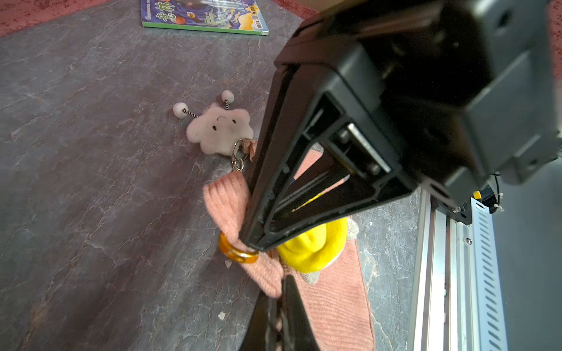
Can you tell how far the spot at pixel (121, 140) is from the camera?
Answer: 272 mm
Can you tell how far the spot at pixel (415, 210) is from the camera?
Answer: 338 mm
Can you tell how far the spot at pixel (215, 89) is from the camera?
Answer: 356 mm
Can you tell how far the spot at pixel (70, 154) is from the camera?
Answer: 249 mm
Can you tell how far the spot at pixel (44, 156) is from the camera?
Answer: 240 mm
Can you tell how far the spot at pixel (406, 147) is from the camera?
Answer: 74 mm
